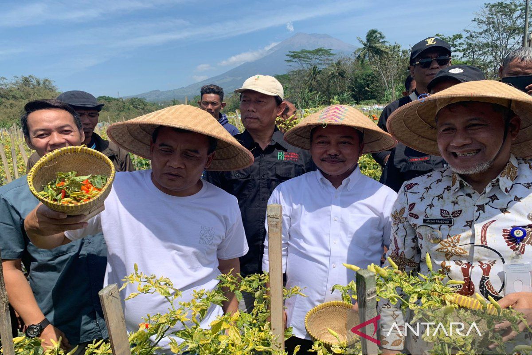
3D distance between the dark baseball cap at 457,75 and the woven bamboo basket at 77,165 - 1.29 meters.
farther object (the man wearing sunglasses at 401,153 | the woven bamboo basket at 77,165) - The man wearing sunglasses.
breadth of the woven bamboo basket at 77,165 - 0.22 meters.
